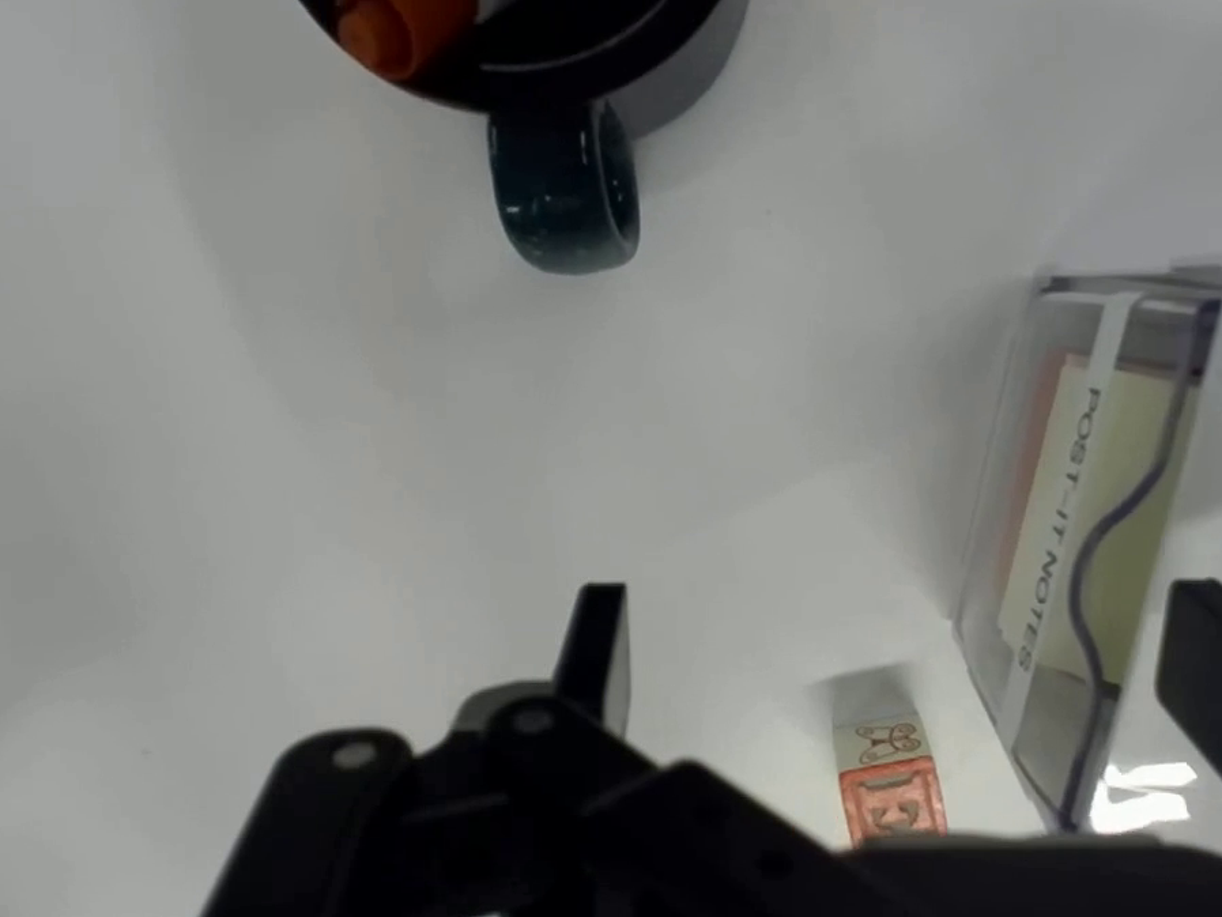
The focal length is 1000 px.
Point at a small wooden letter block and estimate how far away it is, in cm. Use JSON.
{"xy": [892, 792], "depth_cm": 30.5}
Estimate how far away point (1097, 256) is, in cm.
29.7
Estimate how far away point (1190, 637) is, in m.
0.151
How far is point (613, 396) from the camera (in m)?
0.314
